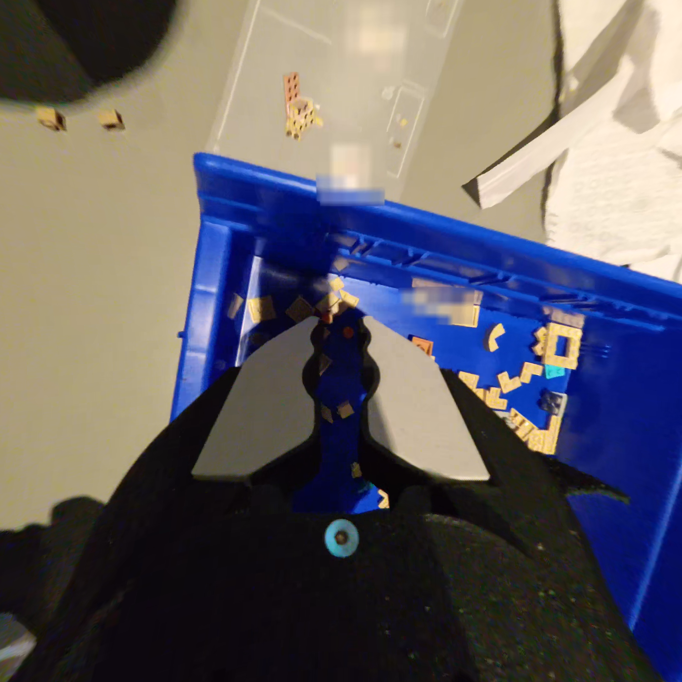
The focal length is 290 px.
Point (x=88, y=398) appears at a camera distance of 18.7 centimetres.
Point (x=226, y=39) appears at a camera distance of 17.6 centimetres.
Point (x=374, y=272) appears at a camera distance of 17.4 centimetres.
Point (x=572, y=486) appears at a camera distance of 10.6 centimetres.
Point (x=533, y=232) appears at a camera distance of 21.9 centimetres.
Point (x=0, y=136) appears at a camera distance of 16.5 centimetres.
